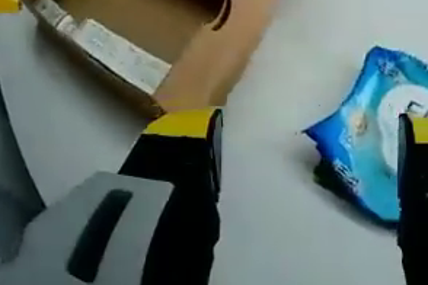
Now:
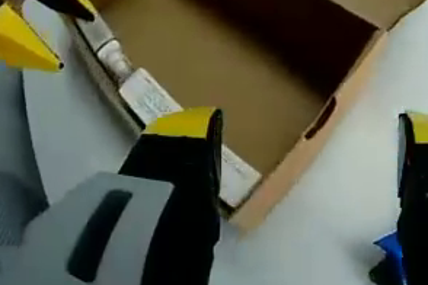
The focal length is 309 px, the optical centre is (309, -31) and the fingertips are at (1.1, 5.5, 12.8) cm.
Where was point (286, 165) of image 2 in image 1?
[194, 54]
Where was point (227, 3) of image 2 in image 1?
out of view
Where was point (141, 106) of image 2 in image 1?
[90, 43]
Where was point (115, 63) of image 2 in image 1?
[71, 30]
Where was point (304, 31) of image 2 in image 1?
out of view
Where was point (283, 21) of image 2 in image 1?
out of view
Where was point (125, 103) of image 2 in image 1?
[79, 47]
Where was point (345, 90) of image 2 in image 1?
out of view
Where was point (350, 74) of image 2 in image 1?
out of view
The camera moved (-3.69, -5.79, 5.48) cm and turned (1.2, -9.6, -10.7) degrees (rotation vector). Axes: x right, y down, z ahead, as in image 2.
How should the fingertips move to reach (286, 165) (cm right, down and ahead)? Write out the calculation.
In image 1: (194, 54)
Lens distortion: too large to triangulate
Estimated depth ≈ 13.6 cm
Right of the camera ≈ -1.2 cm
Down from the camera ≈ 10.1 cm
Offset = (right, down, depth) - fingertips = (-1.2, 10.1, 13.6) - (1.1, 5.5, 12.8) = (-2.3, 4.6, 0.8) cm
Would closing now pinch that exact spot? no
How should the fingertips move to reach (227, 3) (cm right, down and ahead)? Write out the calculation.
In image 1: out of view, so can't triangulate
Estimated depth ≈ 31.6 cm
Right of the camera ≈ -8.6 cm
Down from the camera ≈ 3.6 cm
Offset = (right, down, depth) - fingertips = (-8.6, 3.6, 31.6) - (1.1, 5.5, 12.8) = (-9.7, -1.9, 18.8) cm
Would closing now pinch that exact spot? no
